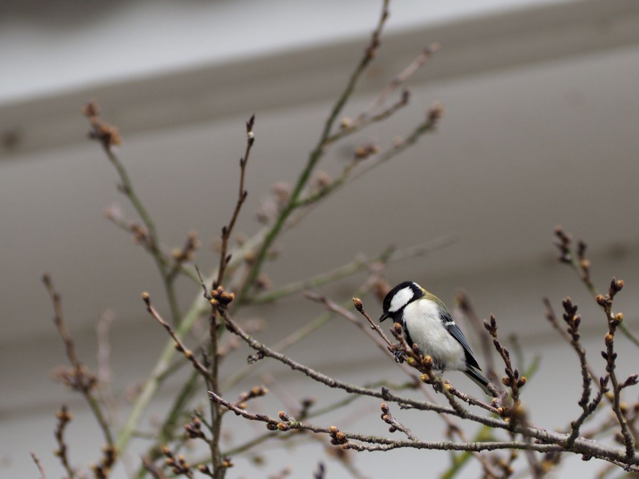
**Question:** hey which is further back, the great tit located at column 432, row 329 or the bare branch located at column 78, row 368
(1) the great tit
(2) the bare branch
**Answer:** 2

**Question:** would the green stem located at column 171, row 351 be more than 3 centimeters across
(1) No
(2) Yes
**Answer:** 1

**Question:** The green stem located at column 171, row 351 is how far from the camera?
(1) 184 centimeters
(2) 116 centimeters
**Answer:** 2

